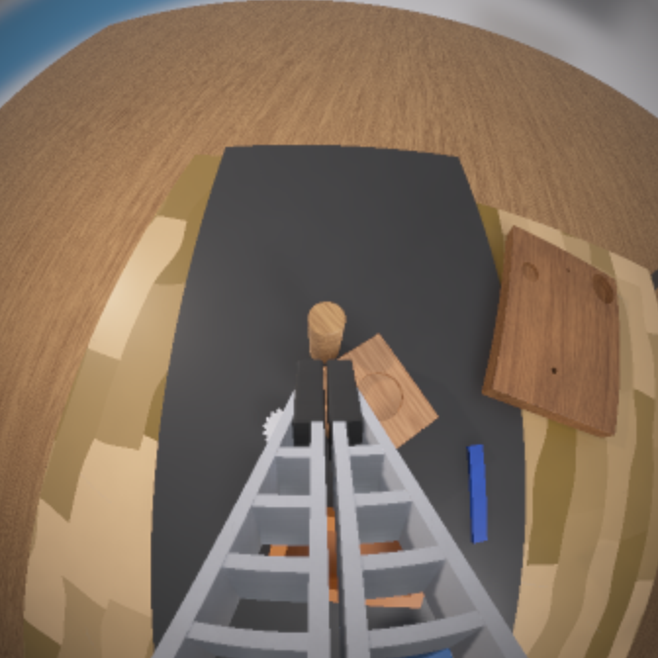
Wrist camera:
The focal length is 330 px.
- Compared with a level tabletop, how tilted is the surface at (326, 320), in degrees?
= 1
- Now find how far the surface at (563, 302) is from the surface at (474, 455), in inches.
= 6.7
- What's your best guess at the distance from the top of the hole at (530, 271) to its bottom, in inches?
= 0.2
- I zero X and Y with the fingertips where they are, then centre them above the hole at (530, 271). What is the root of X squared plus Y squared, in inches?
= 9.4
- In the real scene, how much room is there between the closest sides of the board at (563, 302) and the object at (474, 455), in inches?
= 1.6
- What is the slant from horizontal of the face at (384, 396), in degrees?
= 0
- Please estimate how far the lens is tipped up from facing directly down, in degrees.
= 22
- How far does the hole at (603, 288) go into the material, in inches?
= 0.5
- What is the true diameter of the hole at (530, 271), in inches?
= 0.9
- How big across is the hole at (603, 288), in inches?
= 1.5
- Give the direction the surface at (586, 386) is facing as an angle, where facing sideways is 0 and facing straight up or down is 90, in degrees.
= 90
